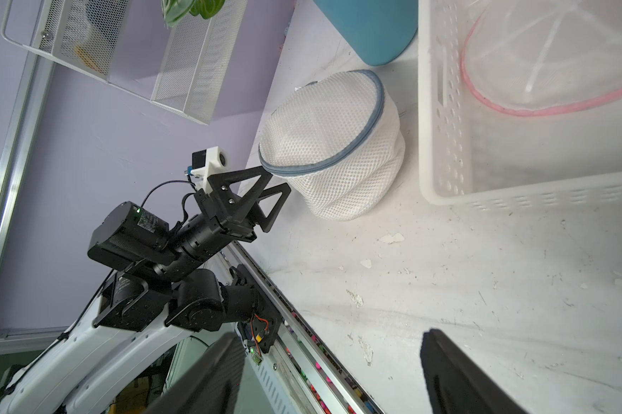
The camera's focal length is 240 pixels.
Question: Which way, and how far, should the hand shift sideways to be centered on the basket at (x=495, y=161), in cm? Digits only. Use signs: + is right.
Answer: 15.9

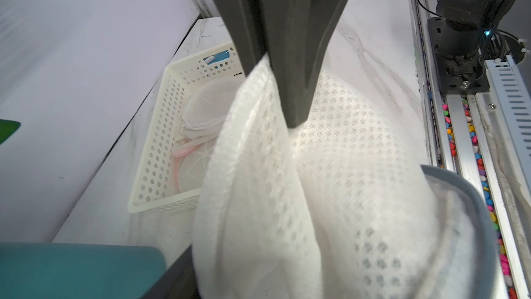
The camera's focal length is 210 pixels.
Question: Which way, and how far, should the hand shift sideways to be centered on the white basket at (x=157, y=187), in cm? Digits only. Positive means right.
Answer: -24.8

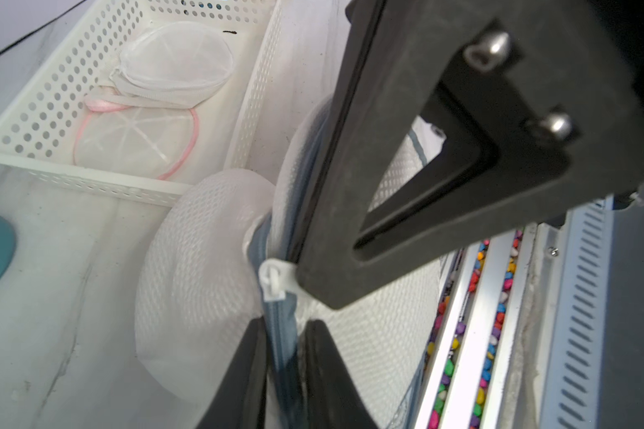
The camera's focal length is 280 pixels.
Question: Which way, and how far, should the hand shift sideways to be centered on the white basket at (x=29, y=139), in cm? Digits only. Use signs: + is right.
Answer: -29.8

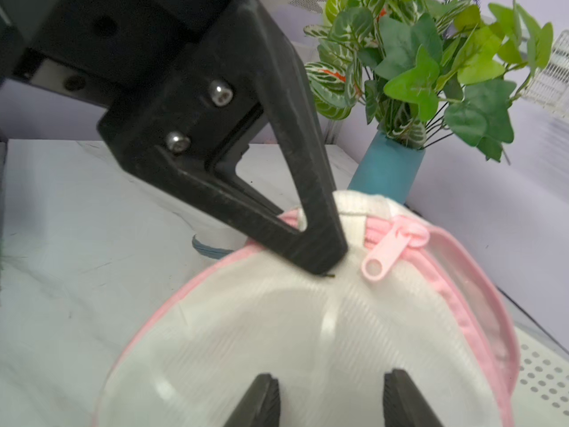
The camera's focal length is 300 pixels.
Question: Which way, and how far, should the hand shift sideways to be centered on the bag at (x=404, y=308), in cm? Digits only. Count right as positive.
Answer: 2.4

